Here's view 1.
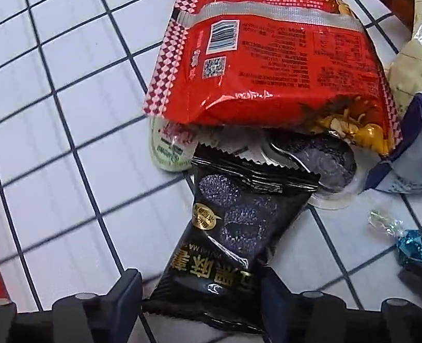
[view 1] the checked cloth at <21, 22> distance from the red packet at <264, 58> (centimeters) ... 16.4
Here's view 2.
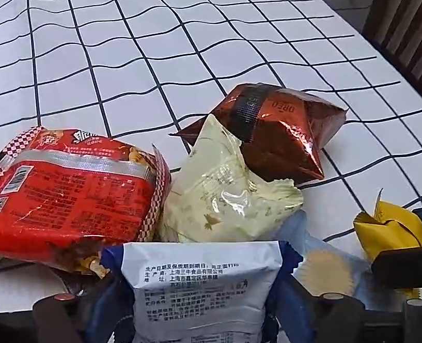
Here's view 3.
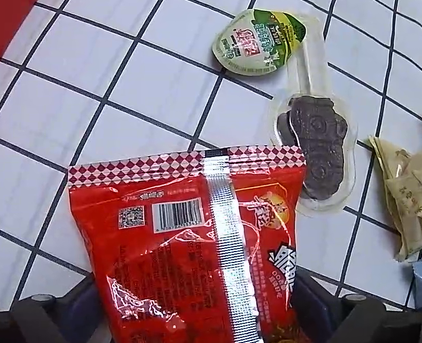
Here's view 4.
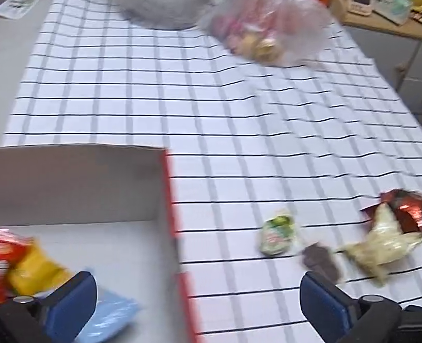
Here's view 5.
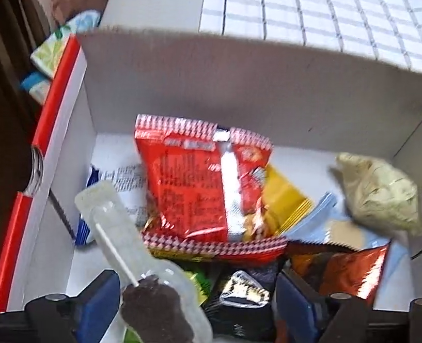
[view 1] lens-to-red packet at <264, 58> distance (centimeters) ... 15.9
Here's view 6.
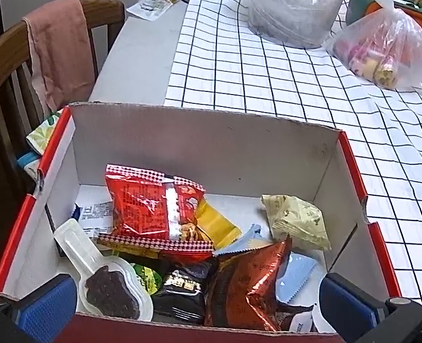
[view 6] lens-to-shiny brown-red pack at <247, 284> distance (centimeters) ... 27.8
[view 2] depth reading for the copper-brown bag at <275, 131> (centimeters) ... 19.0
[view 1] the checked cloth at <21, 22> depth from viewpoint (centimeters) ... 21.7
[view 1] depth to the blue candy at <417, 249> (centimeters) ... 15.7
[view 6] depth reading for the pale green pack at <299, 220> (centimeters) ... 35.6
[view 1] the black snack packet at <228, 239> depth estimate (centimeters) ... 13.9
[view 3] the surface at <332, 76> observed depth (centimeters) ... 20.7
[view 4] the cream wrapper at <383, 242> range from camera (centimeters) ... 38.1
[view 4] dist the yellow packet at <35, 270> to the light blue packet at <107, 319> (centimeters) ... 8.5
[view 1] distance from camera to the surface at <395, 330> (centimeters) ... 7.8
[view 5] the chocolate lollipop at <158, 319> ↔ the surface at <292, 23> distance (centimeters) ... 36.8
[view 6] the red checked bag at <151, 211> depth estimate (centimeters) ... 32.4
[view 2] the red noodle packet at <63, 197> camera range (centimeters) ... 17.3
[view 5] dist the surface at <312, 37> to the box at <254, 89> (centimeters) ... 19.7
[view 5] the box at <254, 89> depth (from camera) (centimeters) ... 27.6
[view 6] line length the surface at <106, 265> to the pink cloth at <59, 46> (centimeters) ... 62.1
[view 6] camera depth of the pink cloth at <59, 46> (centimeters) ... 76.1
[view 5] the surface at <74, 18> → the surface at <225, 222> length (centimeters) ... 62.3
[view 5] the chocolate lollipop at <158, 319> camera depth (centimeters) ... 20.9
